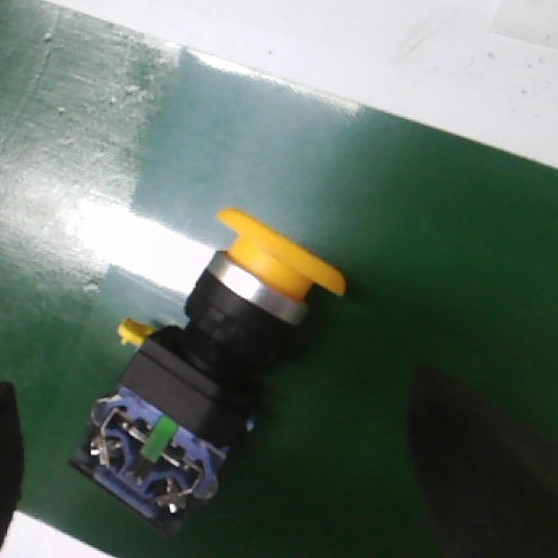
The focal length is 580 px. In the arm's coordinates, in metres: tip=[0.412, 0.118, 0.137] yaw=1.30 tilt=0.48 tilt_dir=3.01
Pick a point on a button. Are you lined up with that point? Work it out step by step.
Button: at (212, 362)
Where the gripper would land: (230, 404)
Error right in the picture ~ -0.004 m
Error up in the picture ~ 0.010 m
Picture right, in the arm's axes = (cos(yaw), sin(yaw)) = (cos(1.30), sin(1.30)) = (0.267, 0.964)
Picture up, in the arm's axes = (-sin(yaw), cos(yaw)) = (-0.964, 0.267)
Move = error right * picture right + error up * picture up = -0.004 * (0.267, 0.964) + 0.010 * (-0.964, 0.267) = (-0.011, -0.001) m
New position = tip + move = (0.412, 0.118) + (-0.011, -0.001) = (0.401, 0.117) m
Length of the move = sqrt((-0.011)**2 + (-0.001)**2) = 0.011 m
Lined up (within 0.02 m)? 0.011 < 0.02, so yes
